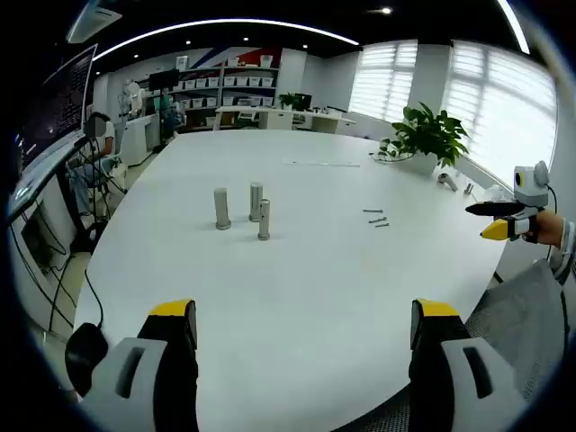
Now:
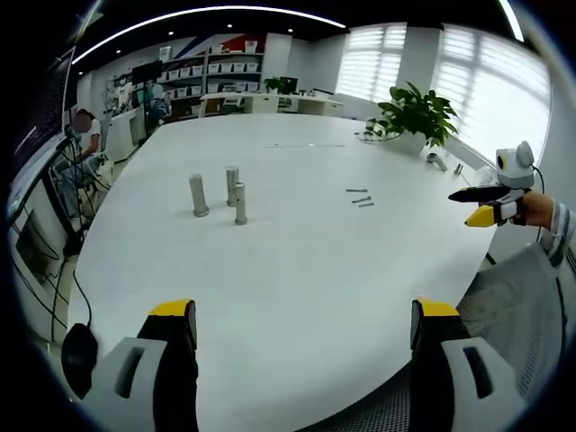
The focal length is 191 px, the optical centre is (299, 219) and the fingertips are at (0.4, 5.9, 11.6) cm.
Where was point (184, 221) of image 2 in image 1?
[203, 233]
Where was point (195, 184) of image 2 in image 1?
[219, 198]
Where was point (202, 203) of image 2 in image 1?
[225, 217]
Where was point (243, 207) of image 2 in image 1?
[267, 223]
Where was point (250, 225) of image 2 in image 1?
[272, 240]
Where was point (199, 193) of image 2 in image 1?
[222, 207]
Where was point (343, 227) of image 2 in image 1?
[360, 246]
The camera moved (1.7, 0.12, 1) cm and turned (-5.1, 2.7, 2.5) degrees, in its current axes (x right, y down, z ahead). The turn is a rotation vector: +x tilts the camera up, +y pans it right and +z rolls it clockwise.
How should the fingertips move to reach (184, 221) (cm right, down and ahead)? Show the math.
Match in image 1: (203, 233)
Lens distortion: too large to triangulate
Estimated depth ≈ 25.5 cm
Right of the camera ≈ -17.8 cm
Down from the camera ≈ 0.3 cm
Offset = (right, down, depth) − fingertips = (-17.8, 0.3, 25.5) − (0.4, 5.9, 11.6) = (-18.2, -5.6, 13.9) cm
Is that point where the fingertips would close? no
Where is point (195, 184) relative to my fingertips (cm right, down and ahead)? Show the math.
Match in image 1: (219, 198)
Lens distortion: too large to triangulate
Estimated depth ≈ 24.0 cm
Right of the camera ≈ -14.8 cm
Down from the camera ≈ -5.0 cm
Offset = (right, down, depth) − fingertips = (-14.8, -5.0, 24.0) − (0.4, 5.9, 11.6) = (-15.2, -10.9, 12.4) cm
Is that point where the fingertips would close? no
